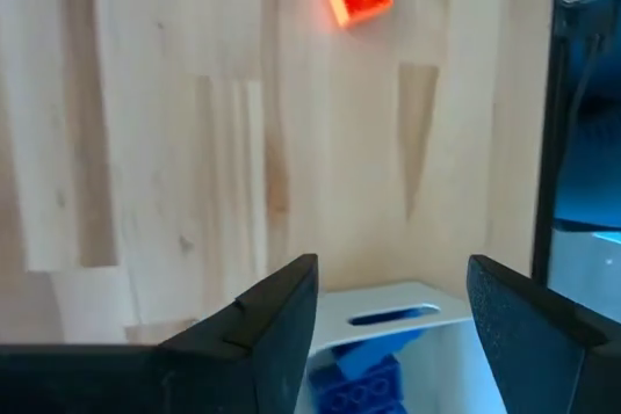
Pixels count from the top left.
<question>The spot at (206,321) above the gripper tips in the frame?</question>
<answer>Nope.</answer>
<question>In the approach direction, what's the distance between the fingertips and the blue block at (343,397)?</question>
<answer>4 inches.</answer>
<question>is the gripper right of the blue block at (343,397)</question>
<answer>Yep.</answer>
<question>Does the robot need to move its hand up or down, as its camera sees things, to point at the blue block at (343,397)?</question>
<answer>Down.</answer>
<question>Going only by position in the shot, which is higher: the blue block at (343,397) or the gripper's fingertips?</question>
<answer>The gripper's fingertips.</answer>
